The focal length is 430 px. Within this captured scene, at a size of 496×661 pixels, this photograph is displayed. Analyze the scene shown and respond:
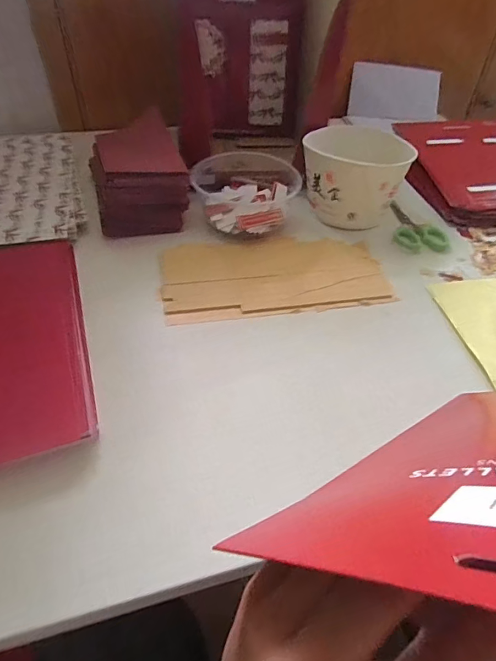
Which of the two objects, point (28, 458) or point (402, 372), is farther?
point (402, 372)

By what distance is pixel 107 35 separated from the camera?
685mm

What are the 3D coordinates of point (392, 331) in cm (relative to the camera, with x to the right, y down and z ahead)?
(15.0, 0.1, 44.2)

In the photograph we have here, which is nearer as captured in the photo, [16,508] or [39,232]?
[16,508]

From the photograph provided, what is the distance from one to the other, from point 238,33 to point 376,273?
486 millimetres

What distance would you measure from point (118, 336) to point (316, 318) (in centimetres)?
20.3

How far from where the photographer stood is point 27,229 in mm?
494

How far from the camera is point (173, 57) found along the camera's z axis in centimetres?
72.7

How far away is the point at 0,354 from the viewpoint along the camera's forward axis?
0.386 meters

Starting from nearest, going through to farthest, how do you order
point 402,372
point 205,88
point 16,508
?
point 16,508 < point 402,372 < point 205,88

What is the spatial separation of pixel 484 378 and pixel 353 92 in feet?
2.252

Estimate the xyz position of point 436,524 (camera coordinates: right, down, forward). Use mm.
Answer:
(55, 56, 123)

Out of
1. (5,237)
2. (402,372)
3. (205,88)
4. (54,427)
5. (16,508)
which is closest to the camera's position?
(16,508)

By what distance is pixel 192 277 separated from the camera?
0.487 metres

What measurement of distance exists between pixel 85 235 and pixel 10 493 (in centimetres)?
32.4

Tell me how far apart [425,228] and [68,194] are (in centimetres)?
46.6

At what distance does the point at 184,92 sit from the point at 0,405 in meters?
0.636

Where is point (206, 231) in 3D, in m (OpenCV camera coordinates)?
(-0.053, -0.126, 0.548)

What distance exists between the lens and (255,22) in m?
0.655

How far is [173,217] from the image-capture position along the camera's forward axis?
545 mm

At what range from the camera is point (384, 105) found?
0.864 m

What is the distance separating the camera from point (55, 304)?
429 millimetres

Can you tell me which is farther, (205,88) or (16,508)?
(205,88)
